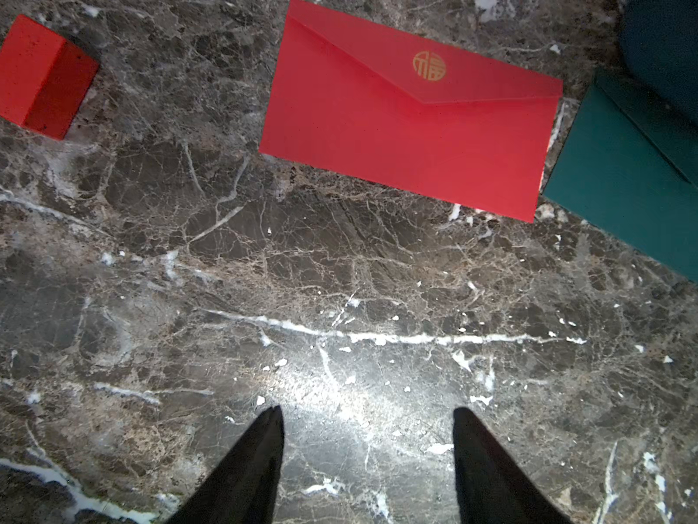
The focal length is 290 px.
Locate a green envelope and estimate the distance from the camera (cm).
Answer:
[656, 213], 23.5 cm

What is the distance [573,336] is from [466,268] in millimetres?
108

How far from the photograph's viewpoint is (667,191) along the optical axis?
235 millimetres

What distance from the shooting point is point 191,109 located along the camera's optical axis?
0.217 meters

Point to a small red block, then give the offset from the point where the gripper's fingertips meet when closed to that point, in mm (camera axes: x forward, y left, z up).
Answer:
(35, 77), offset (88, 195, 154)

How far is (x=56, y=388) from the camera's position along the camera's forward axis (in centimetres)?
22.1

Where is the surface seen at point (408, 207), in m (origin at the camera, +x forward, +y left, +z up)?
(0.226, -0.047, 0.040)

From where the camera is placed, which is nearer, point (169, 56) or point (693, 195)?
point (169, 56)

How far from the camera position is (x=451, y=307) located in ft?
0.758

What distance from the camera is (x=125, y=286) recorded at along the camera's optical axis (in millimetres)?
220

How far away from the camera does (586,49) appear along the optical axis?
0.227m

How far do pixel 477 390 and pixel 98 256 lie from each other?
0.986ft

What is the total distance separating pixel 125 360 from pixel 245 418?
0.095 m

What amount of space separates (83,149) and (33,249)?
75 millimetres

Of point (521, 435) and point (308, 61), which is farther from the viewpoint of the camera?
point (521, 435)

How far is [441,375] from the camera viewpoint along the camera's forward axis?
0.233m

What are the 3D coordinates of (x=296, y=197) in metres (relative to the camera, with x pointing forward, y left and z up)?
(0.222, 0.039, 0.046)

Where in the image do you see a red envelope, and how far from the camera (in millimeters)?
[402,131], 223 millimeters

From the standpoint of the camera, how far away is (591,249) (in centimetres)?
23.4
